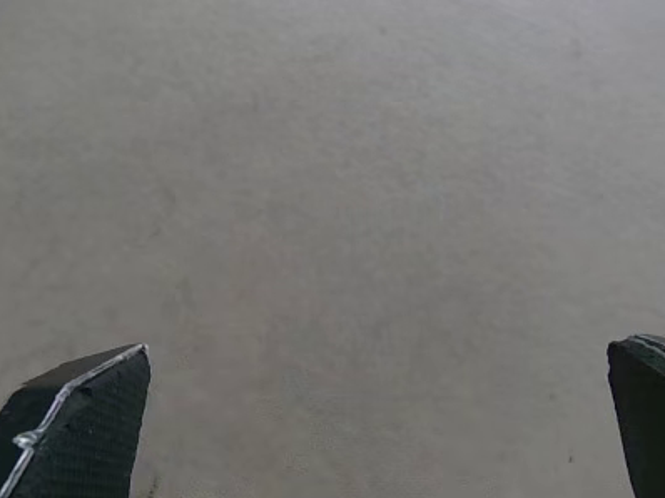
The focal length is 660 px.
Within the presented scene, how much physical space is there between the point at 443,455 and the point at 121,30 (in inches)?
6.43

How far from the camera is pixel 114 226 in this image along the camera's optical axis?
0.170 metres

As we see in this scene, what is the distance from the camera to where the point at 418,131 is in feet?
0.632

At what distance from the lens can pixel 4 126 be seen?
188mm

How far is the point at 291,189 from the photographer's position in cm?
17.9

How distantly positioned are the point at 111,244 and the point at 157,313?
2.4cm

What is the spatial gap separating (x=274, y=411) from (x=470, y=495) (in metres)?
0.045

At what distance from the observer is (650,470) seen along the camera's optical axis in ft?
0.278

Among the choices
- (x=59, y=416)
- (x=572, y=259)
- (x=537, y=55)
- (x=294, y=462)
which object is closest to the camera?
(x=59, y=416)

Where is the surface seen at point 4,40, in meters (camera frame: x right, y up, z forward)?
(-0.103, 0.065, 0.208)

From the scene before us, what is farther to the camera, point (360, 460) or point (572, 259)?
point (572, 259)

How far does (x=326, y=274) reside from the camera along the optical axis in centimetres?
16.4

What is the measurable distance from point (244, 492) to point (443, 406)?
4.7cm

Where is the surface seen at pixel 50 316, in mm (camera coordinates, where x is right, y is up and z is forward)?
(-67, -16, 155)

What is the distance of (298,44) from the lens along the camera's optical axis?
0.211 metres

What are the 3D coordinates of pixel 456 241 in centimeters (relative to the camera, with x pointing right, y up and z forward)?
(3.2, 0.2, 17.1)

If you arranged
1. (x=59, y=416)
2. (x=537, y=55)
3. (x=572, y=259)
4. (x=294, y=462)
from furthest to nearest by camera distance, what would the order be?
(x=537, y=55)
(x=572, y=259)
(x=294, y=462)
(x=59, y=416)

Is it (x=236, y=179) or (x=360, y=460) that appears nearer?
(x=360, y=460)

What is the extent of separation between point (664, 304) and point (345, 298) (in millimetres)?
79

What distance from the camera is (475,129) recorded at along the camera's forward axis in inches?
7.63

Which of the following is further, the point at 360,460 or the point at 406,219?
the point at 406,219

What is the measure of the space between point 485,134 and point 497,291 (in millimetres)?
53

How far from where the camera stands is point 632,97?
20.1 cm
